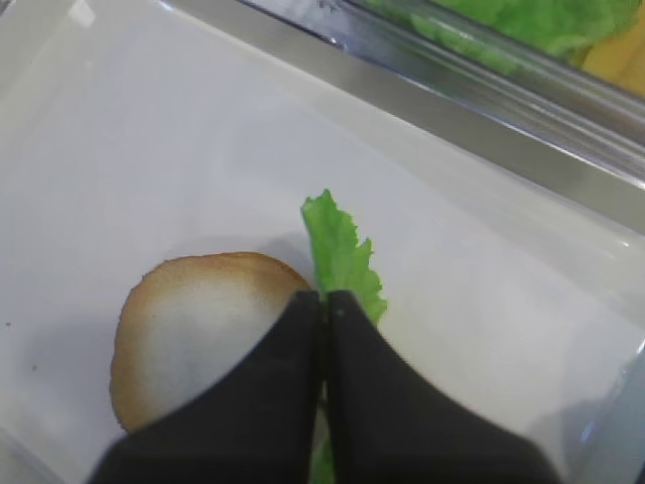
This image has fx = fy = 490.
**Straight-line distance, point (568, 158) to point (506, 75) (centimetres)? Answer in a sentence.**
Measured in 3D, the distance from point (568, 158) to point (506, 75) is 4.3 centimetres.

**Is it point (575, 284) or point (28, 16) that's closer to the camera? Answer in a sentence.**
Comparing point (575, 284) and point (28, 16), the smaller distance from the camera belongs to point (575, 284).

**Next, the distance between point (575, 284) and point (356, 62). In centimetres, please. Answer in a sentence.**
The segment joining point (575, 284) and point (356, 62) has a length of 13.9 centimetres.

**Point (506, 75) — depth (centimetres)? Answer in a sentence.**
Looking through the camera, point (506, 75) is about 20.1 centimetres away.

**What's the distance from my viewpoint to point (356, 62) (centimetres)? Answer in a sentence.**
Measured from the camera, point (356, 62) is 22.9 centimetres away.

**farther from camera: point (568, 158) or point (129, 281)? Answer in a sentence.**
Comparing point (568, 158) with point (129, 281), the object at greater depth is point (129, 281).

**Point (129, 281) is how far from point (563, 233) (centimetres)? Answer in a sentence.**
The straight-line distance between point (563, 233) and point (129, 281) is 20.4 centimetres.

